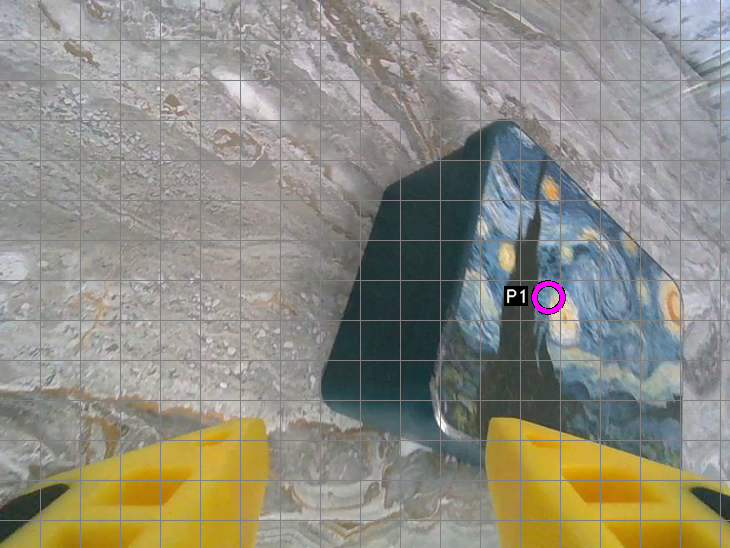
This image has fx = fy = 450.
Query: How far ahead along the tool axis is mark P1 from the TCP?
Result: Looks like 8.9 cm.
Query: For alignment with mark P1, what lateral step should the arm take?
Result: Best guess: 6.9 cm right.
